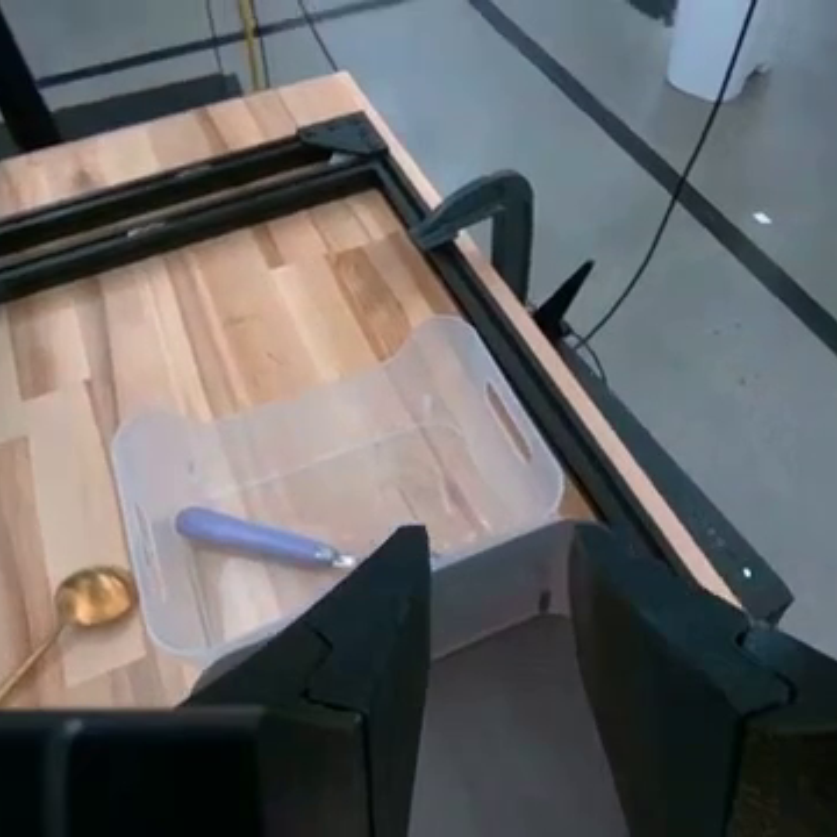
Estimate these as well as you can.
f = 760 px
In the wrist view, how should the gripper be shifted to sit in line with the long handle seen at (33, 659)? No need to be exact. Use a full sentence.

Aligning the claw with the long handle seen at (33, 659) in the gripper's frame takes 0.22m left and 0.20m down.

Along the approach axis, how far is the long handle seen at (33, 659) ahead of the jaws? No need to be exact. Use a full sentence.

The remaining forward travel before the fingers are even with the long handle seen at (33, 659) is 0.22m.

